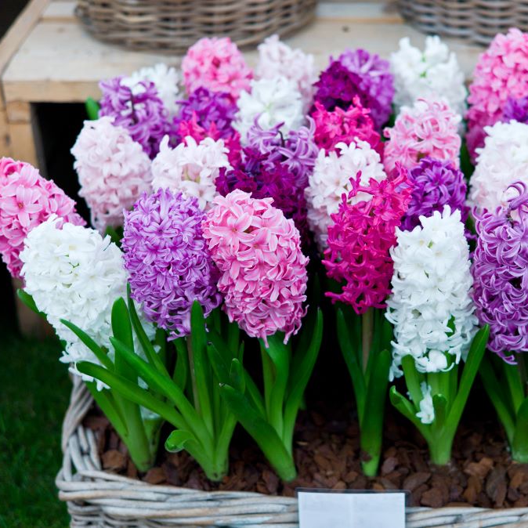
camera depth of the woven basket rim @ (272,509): 1.26 m
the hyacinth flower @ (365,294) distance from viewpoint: 1.21 m
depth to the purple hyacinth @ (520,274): 1.16 m
